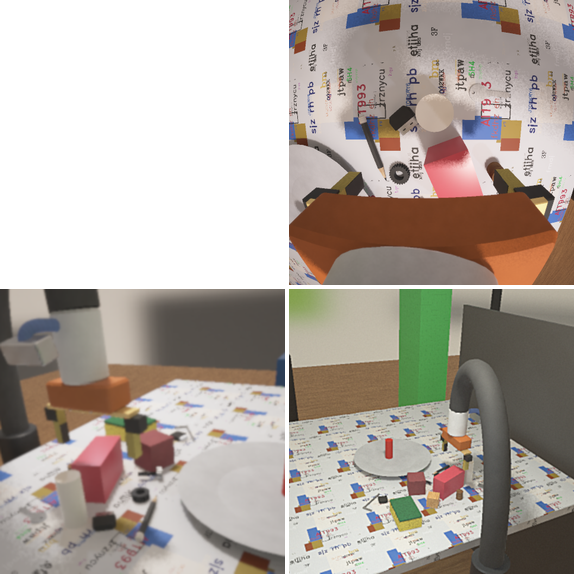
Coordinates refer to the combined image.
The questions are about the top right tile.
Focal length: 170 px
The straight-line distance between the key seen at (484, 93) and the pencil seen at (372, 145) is 15.3 centimeters.
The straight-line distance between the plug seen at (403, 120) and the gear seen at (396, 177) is 7.7 centimeters.
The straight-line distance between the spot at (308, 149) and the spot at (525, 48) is 33.0 centimeters.
